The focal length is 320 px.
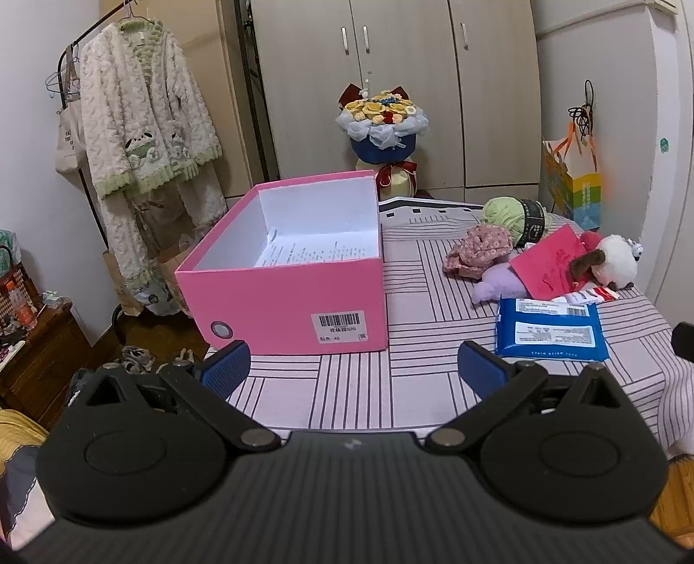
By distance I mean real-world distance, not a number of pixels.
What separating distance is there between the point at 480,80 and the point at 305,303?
1.12m

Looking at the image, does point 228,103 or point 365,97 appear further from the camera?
point 228,103

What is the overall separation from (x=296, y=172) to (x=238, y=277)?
38.58 inches

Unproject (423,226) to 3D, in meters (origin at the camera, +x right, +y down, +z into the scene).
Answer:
(0.131, -0.073, 0.568)

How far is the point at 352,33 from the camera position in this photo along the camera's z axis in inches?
36.04

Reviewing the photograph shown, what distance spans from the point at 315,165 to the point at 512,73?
0.85 metres

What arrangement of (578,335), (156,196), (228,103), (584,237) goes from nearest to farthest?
(578,335), (584,237), (228,103), (156,196)

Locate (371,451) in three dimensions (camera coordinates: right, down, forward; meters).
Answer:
(0.004, 0.034, 0.053)

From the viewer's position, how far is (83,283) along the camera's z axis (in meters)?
1.16

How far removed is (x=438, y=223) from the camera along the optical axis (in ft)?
1.88

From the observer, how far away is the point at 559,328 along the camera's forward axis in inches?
11.20

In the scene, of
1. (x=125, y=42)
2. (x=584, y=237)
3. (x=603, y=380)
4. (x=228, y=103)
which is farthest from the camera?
(x=228, y=103)

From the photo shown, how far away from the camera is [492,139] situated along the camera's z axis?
3.574ft

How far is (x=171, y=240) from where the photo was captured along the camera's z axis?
1.43m

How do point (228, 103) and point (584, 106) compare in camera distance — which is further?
point (228, 103)

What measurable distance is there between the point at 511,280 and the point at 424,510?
14.21 inches

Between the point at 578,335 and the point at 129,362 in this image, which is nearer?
the point at 578,335

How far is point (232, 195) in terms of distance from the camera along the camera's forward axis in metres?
1.36

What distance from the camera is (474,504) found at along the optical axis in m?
0.04

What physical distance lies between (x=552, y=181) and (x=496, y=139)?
1.039 feet

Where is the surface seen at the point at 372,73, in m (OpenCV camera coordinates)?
(0.077, -0.682, 0.992)

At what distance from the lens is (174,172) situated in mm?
986

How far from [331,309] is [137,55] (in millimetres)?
1143
